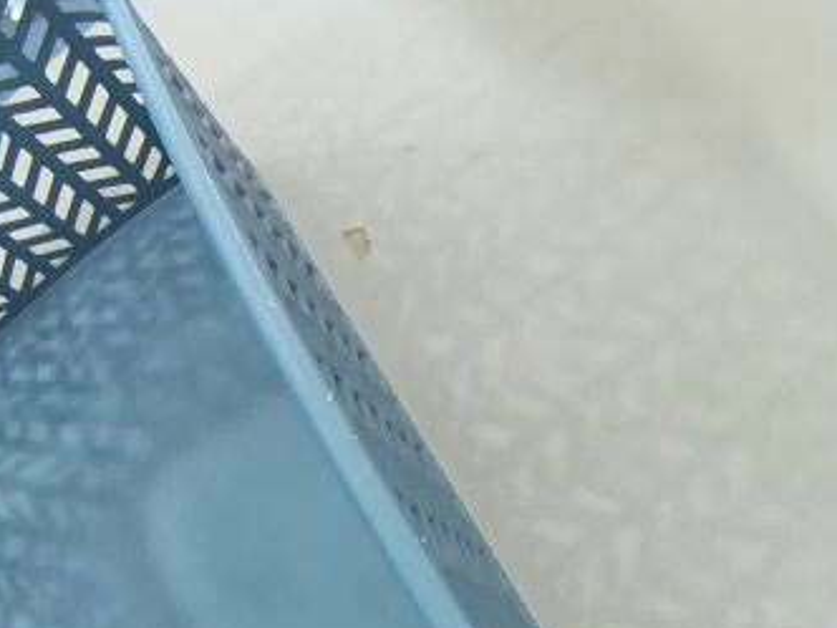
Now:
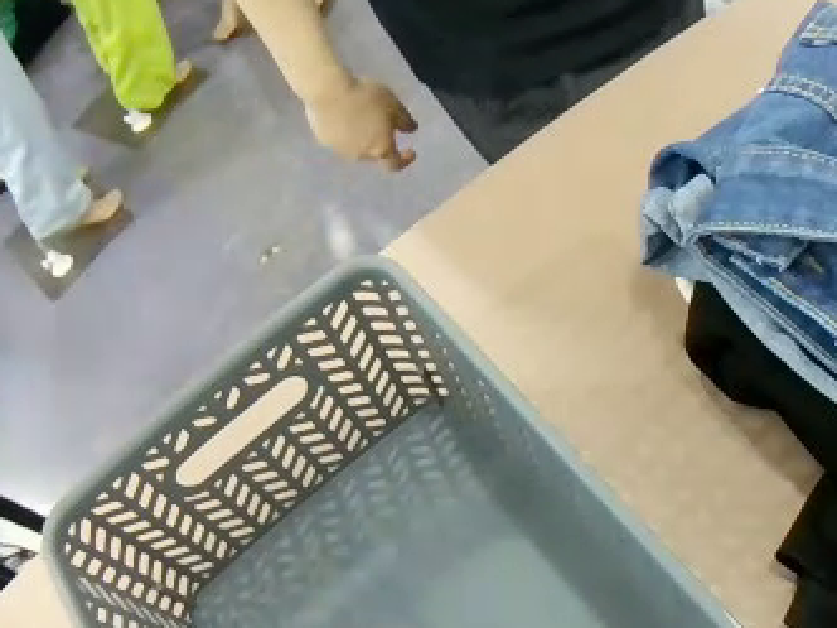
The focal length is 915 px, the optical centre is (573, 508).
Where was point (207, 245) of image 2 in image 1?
out of view
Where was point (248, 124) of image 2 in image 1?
out of view
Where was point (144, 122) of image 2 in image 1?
out of view
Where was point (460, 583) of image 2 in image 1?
[204, 466]
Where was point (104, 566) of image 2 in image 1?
out of view
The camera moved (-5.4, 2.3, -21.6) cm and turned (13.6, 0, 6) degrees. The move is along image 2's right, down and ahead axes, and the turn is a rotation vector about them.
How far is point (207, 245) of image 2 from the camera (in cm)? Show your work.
Match in image 1: out of view, so can't triangulate
Estimated depth: about 182.7 cm
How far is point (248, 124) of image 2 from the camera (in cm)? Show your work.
Match in image 1: out of view, so can't triangulate
Estimated depth: about 196.6 cm
